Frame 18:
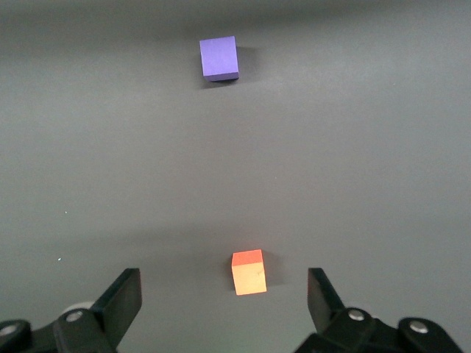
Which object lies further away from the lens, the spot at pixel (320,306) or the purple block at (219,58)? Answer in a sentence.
I'd go with the purple block at (219,58).
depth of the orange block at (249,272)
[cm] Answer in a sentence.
The orange block at (249,272) sits about 55.7 cm away.
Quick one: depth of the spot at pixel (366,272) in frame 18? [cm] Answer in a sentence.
It's roughly 60.5 cm from the lens.
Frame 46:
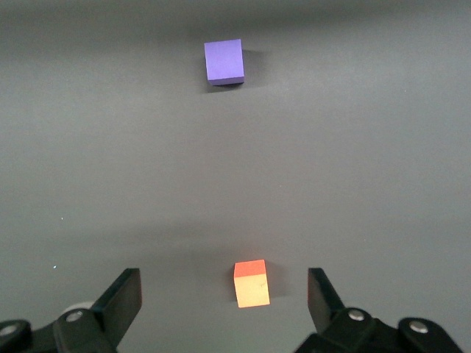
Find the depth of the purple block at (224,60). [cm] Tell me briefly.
Maybe 48.0 cm.
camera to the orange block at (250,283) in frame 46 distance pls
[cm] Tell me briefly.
Roughly 53.6 cm from the viewpoint.
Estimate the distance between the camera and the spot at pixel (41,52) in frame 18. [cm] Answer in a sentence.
The spot at pixel (41,52) in frame 18 sits about 55.7 cm away.
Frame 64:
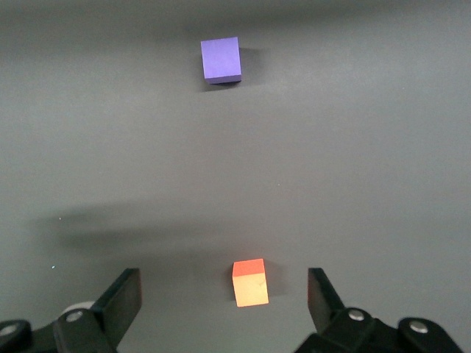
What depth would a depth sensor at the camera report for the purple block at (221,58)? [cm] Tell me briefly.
Roughly 47.6 cm from the viewpoint.
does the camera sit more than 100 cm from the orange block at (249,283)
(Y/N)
N.
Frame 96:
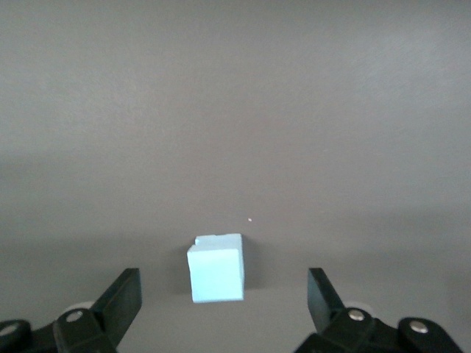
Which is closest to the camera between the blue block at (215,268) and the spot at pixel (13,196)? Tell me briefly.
Looks like the blue block at (215,268).
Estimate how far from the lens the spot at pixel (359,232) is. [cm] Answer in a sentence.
The camera is 37.8 cm from the spot at pixel (359,232).
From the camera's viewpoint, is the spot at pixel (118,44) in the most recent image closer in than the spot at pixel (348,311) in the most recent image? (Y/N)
N.
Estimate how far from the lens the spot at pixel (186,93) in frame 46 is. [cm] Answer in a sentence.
I'd estimate 53.8 cm.
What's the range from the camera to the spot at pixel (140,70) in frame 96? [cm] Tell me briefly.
36.2 cm from the camera.
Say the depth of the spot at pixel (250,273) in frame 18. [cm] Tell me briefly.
About 55.7 cm from the camera.
